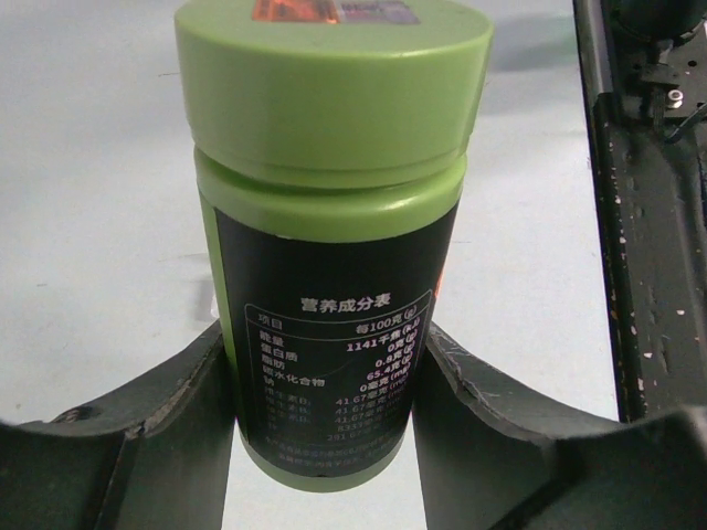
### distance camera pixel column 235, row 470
33.6 centimetres

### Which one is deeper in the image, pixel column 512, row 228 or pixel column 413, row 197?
pixel column 512, row 228

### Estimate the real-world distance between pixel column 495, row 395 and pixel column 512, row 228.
30.8 centimetres

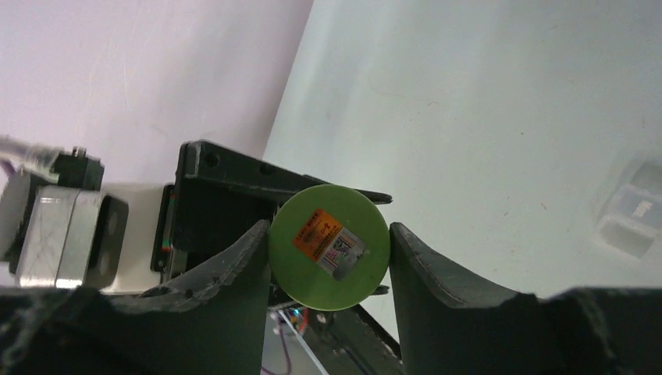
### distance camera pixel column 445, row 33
44.4 centimetres

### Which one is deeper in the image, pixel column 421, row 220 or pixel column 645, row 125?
pixel column 421, row 220

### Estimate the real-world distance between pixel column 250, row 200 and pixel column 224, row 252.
11.7 centimetres

